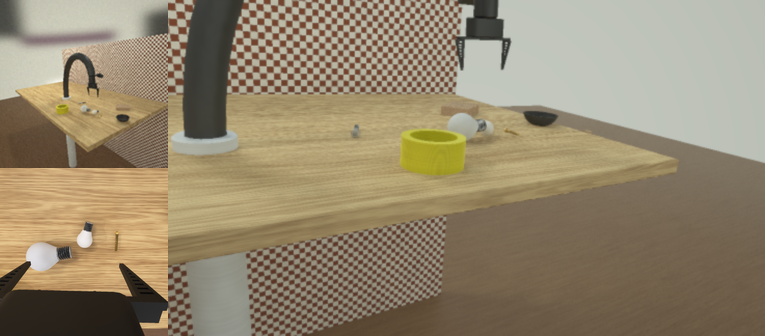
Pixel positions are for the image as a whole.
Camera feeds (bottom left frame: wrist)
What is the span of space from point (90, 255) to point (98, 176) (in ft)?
0.503

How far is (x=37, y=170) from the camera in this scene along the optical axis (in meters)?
0.227

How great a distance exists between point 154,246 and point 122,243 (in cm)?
6.9

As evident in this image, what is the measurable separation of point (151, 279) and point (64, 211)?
0.845 feet

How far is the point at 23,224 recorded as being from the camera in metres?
0.262

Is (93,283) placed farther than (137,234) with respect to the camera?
Yes

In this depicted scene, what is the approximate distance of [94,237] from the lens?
27.7cm

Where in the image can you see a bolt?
(116, 240)

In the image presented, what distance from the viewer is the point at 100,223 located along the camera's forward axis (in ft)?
0.872

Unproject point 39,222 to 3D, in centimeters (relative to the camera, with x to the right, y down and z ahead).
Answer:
(-8.9, -5.8, 26.2)

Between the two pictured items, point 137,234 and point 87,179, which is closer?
point 87,179

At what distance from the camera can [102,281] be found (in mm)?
321

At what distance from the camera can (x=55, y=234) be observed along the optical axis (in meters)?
0.272

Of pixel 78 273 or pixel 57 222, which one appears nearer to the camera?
pixel 57 222

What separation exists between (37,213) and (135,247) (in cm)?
21.5

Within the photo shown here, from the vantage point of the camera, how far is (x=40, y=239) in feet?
0.901

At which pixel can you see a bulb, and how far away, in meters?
(85, 235), 0.247 meters

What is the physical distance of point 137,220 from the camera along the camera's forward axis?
0.265 m

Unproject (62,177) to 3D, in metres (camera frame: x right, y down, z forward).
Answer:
(-0.037, -0.131, 0.232)
